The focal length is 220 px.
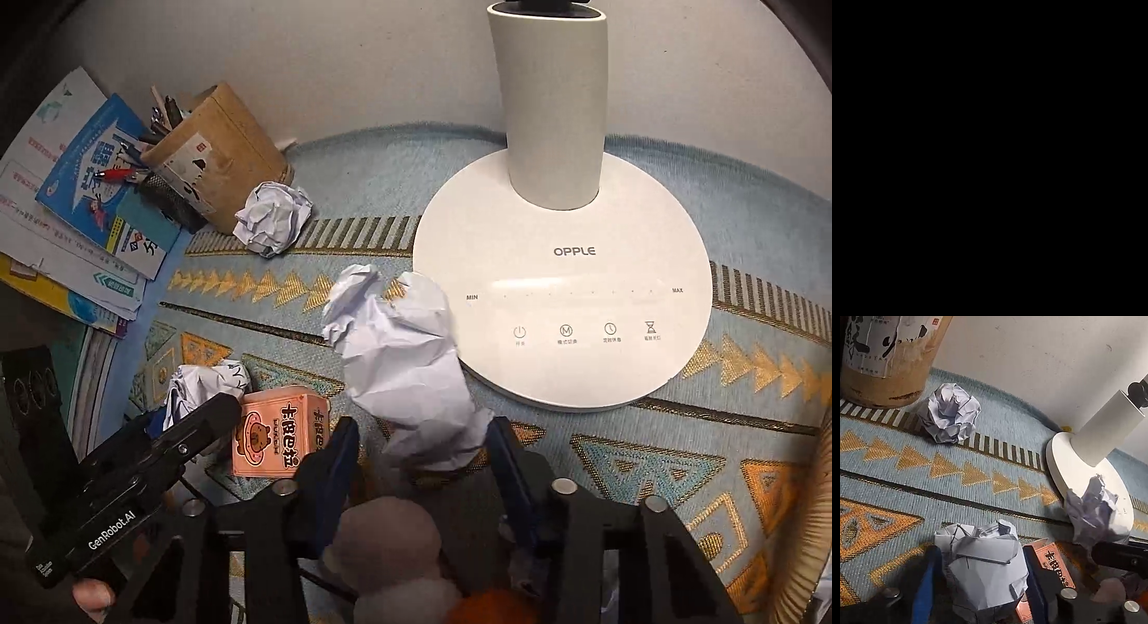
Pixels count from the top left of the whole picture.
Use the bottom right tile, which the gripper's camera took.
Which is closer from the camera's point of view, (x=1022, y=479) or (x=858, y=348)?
(x=858, y=348)

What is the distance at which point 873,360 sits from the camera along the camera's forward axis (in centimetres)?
14.3

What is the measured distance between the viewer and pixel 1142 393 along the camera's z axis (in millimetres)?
196

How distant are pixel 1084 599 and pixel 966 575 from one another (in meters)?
0.048

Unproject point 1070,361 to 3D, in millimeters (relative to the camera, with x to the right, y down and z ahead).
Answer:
(100, -141, 246)

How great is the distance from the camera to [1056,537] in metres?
0.182

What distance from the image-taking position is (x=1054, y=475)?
223mm

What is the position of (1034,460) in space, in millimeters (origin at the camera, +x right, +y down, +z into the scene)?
(44, -11, 237)

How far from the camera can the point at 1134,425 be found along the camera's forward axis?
0.219m

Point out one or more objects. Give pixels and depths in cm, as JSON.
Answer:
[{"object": "crumpled paper ball", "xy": [984, 574], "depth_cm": 8.0}, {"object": "pink snack box", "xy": [1056, 574], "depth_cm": 8.6}, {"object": "cardboard pen cup", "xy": [895, 342], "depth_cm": 13.8}]

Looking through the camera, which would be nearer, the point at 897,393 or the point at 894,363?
the point at 894,363

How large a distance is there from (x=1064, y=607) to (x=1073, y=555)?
12.4 cm

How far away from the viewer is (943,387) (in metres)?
0.174

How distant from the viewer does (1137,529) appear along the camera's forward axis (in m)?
0.272

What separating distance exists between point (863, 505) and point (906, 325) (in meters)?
0.135

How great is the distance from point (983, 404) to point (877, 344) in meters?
0.151

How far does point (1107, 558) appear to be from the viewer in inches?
5.65
